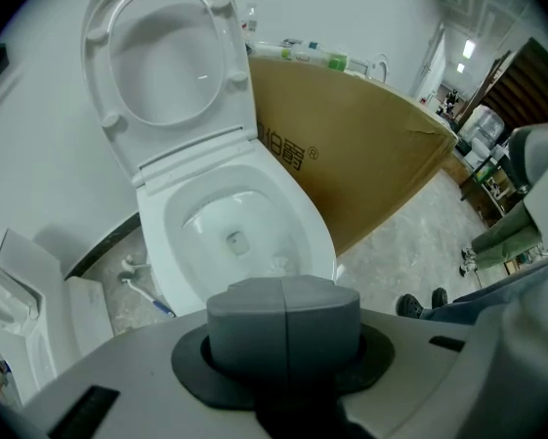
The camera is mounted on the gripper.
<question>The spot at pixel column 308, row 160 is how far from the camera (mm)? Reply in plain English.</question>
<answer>The spot at pixel column 308, row 160 lies at roughly 378 mm from the camera.</answer>
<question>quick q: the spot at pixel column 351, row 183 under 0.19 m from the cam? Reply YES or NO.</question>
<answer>NO</answer>
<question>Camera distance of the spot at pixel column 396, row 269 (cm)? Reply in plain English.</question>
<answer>Along the camera's viewing axis, the spot at pixel column 396, row 269 is 66.2 cm out.</answer>
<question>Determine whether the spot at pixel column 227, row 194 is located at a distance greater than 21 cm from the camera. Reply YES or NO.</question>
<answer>YES</answer>
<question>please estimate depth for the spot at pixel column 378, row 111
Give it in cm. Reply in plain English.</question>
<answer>In this image, the depth of the spot at pixel column 378, row 111 is roughly 18.8 cm.</answer>
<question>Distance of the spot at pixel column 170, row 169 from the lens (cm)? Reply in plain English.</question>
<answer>The spot at pixel column 170, row 169 is at a depth of 32.8 cm.</answer>
